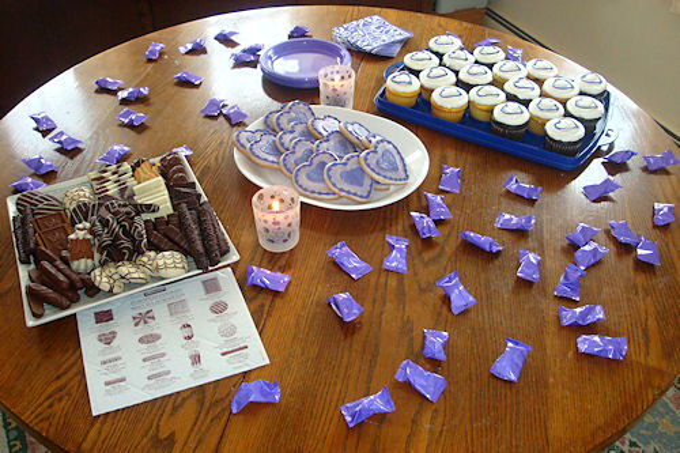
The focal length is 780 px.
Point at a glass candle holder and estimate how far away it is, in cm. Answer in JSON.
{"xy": [276, 218], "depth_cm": 100.0}
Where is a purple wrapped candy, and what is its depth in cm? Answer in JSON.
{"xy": [367, 407], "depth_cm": 86.5}
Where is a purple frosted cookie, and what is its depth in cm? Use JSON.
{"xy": [348, 180], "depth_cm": 108.9}
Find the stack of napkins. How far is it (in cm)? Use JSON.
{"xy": [371, 36], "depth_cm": 144.8}
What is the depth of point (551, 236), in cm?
106.6
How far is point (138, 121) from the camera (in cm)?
122.7
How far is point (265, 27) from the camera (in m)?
1.51
